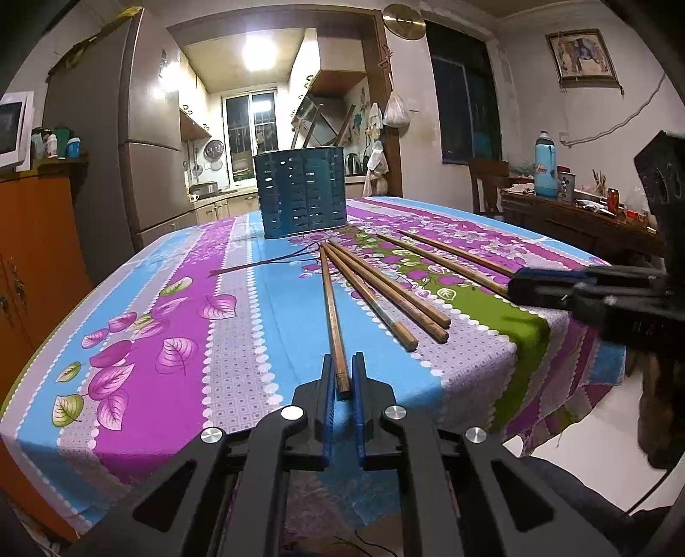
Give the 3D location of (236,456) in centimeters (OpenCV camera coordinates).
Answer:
(-3.2, 5.0, 6.4)

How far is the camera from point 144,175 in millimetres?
719

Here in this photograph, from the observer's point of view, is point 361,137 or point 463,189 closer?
point 463,189

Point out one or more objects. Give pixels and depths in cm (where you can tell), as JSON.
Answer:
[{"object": "striped floral tablecloth", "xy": [274, 317], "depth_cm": 18.9}, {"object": "blue perforated utensil holder", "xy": [300, 197], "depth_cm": 39.8}, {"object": "cluttered side table", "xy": [574, 210]}, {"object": "thin dark twig-like stick", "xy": [257, 263], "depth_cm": 30.3}]

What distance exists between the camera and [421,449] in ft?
0.199

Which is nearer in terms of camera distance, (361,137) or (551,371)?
(551,371)

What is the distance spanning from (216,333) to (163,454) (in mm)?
102

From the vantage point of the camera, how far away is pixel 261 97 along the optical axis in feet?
9.460

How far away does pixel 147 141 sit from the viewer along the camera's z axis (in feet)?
2.307

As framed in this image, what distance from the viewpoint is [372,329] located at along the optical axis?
16.7cm

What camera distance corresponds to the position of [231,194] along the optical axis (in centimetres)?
286.3

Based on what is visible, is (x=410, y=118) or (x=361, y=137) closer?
(x=410, y=118)

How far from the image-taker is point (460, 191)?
5.824 ft

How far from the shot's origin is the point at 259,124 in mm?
3072

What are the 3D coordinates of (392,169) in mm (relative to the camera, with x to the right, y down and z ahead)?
(337, -808, 1591)

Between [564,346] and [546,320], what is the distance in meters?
0.042

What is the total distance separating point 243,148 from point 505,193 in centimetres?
340.4

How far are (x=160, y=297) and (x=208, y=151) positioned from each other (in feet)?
11.839
